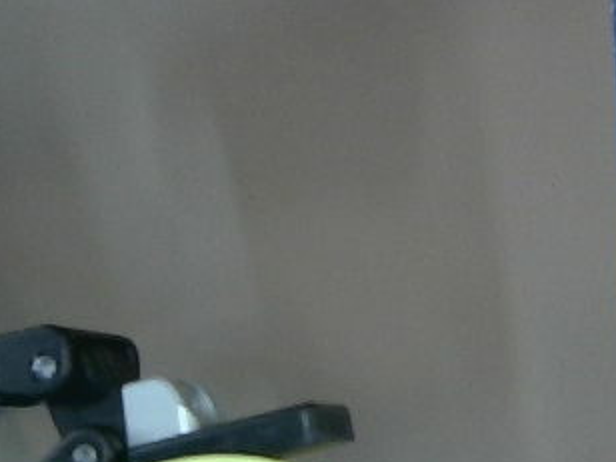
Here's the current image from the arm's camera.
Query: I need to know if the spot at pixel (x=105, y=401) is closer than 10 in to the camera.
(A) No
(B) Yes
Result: B
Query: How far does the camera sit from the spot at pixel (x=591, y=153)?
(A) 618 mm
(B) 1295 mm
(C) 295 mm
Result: C
